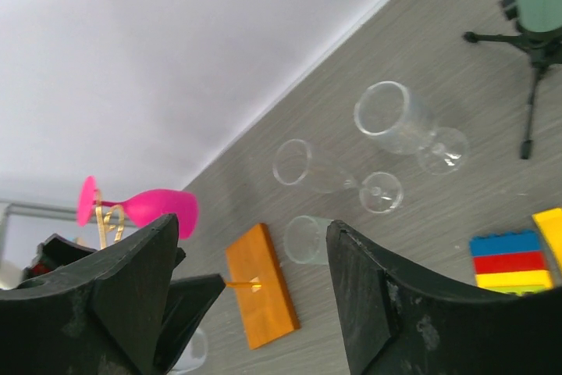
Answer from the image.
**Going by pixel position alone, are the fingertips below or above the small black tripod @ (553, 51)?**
below

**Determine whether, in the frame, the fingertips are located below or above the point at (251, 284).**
above

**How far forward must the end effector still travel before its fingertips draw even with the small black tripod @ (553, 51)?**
about 24.3 cm

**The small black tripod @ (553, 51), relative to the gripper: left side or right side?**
right

